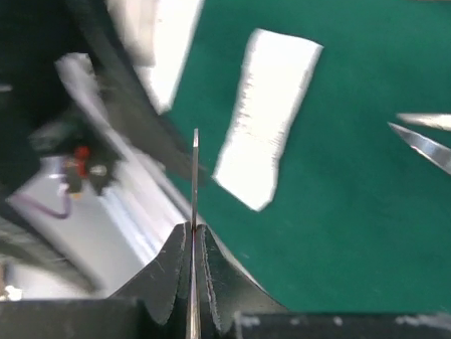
I'm curious how long the white printed paper packet is. A rough figure will do.

about 5 in

closer to camera: the white printed paper packet or the cloth at column 367, row 228?

the cloth

